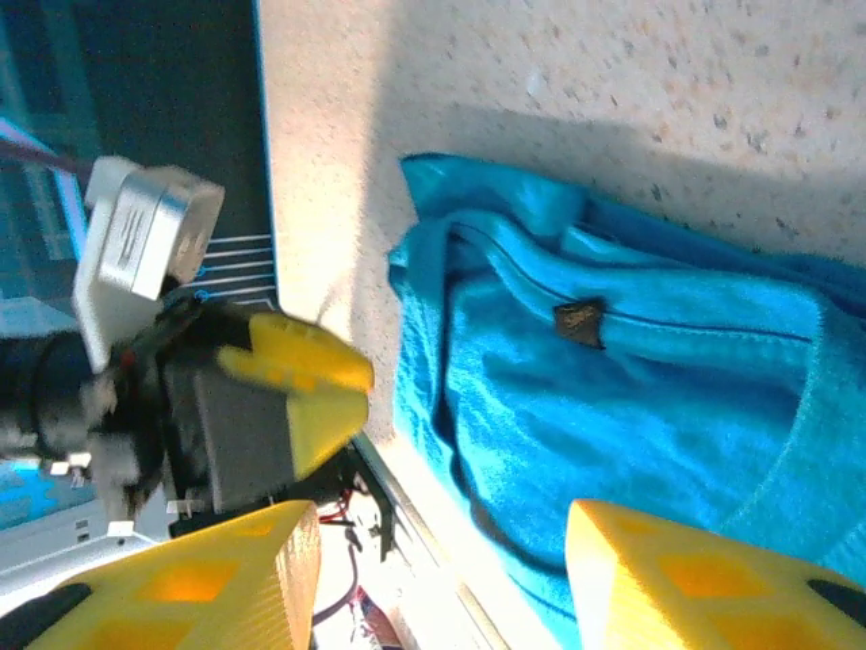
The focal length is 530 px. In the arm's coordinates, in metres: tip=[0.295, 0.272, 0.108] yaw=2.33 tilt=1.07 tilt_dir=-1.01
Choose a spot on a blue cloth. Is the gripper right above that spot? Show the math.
Blue cloth: pixel (713, 416)
Spot straight below the gripper: (708, 428)
Gap right in the picture ≈ 0.000 m
Gap up in the picture ≈ 0.003 m
Picture right, in the arm's axes = (cos(yaw), sin(yaw)) = (cos(2.33), sin(2.33)) = (-0.688, 0.725)
Picture up, in the arm's axes = (-sin(yaw), cos(yaw)) = (-0.725, -0.688)
Move = gap right × picture right + gap up × picture up = 0.000 × (-0.688, 0.725) + 0.003 × (-0.725, -0.688) = (-0.002, -0.002) m
Target = tip + move = (0.295, 0.272) + (-0.002, -0.002) = (0.293, 0.270) m
Length of the move = √((-0.002)² + (-0.002)²) = 0.003 m
Lined up (within 0.02 m)? 0.003 < 0.02, so yes
